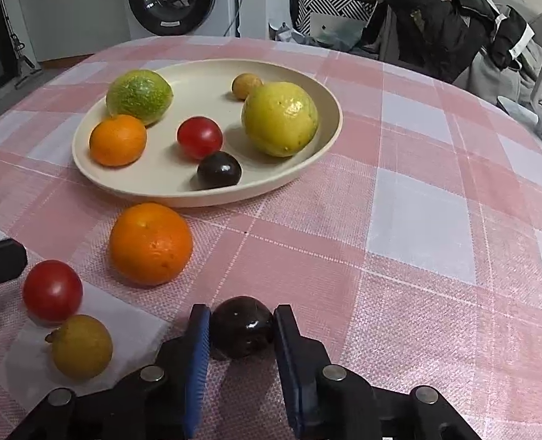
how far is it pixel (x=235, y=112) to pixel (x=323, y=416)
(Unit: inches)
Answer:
They're about 9.1 in apart.
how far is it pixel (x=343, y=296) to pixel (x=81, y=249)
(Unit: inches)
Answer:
They're about 5.7 in apart.
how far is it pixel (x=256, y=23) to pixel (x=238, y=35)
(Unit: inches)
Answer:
They're about 4.7 in apart.
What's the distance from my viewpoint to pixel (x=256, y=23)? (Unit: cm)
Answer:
Estimated at 118.2 cm.
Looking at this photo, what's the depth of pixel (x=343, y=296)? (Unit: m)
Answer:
Somewhere near 0.143 m.
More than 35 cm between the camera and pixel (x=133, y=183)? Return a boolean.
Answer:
false
